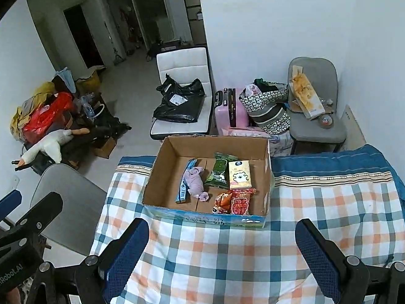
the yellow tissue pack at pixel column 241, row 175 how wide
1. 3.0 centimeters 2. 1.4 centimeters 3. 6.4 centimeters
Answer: 3
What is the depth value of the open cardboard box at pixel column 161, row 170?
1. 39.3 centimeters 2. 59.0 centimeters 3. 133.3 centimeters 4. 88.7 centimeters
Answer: 2
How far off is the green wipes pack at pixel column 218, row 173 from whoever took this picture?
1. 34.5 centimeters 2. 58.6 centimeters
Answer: 2
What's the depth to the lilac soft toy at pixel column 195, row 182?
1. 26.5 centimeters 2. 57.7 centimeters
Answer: 2
